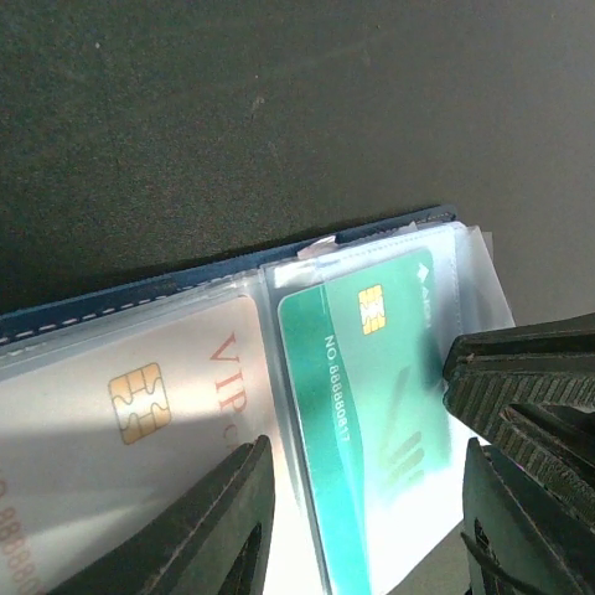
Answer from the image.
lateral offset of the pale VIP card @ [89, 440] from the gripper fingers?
left: 0.041 m
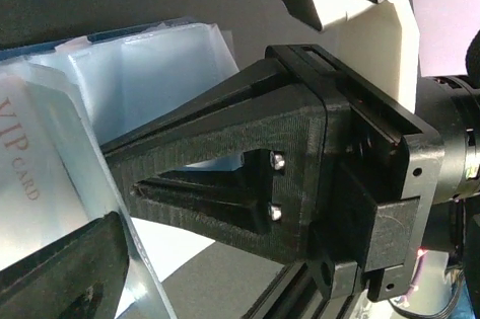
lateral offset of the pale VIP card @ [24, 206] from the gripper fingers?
left: 0.078 m
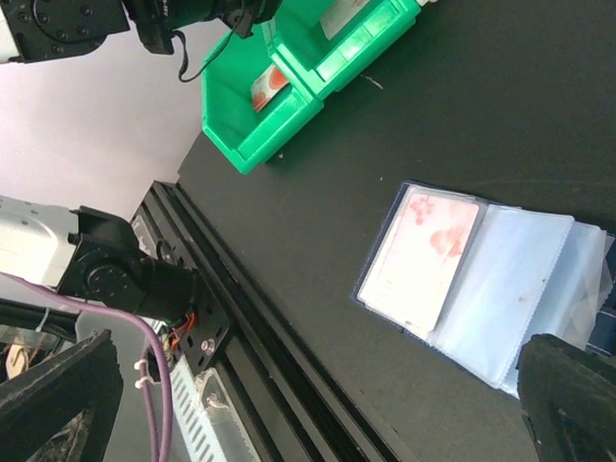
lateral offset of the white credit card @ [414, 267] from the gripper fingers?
right: 0.067 m
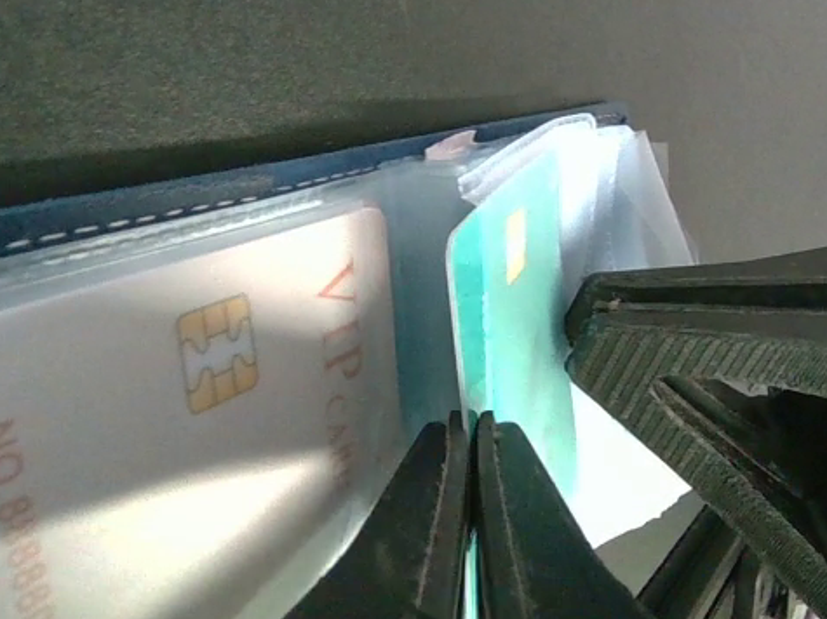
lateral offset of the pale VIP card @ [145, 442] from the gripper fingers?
left: 0.032 m
